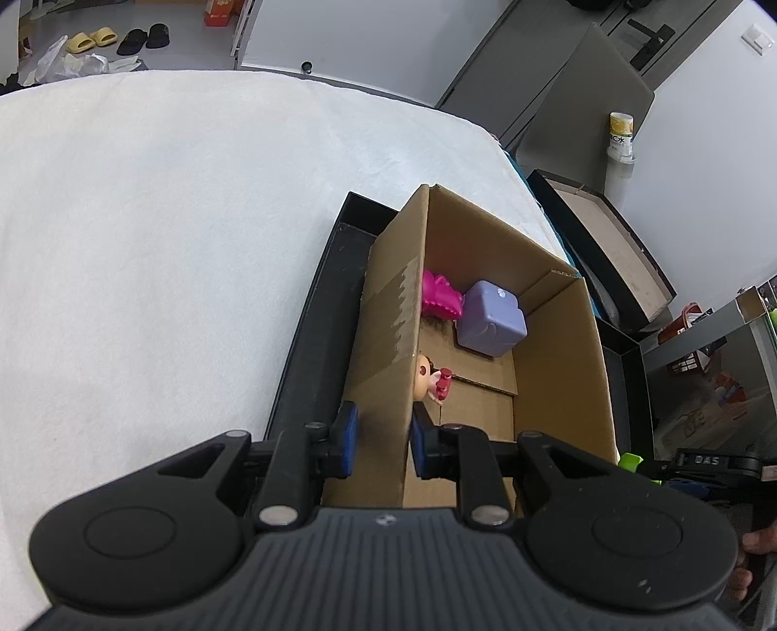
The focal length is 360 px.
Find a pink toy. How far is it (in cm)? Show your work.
Position in the image: (441, 301)
Endpoints: (441, 318), (442, 275)
Apparent size = √((442 - 441)² + (318 - 275)²) = 43 px
Actual size ≈ 3.2 cm
Depth = focal length × actual size / apparent size = 360 × 3.2 / 43 = 26.8 cm
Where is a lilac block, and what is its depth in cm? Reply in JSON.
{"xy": [492, 325], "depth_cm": 24.9}
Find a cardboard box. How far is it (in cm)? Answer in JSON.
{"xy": [548, 386], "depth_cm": 24.8}
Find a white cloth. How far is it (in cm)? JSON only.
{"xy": [168, 209], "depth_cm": 23.4}
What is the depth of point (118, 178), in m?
0.22
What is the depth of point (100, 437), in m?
0.15
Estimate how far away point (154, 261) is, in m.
0.21
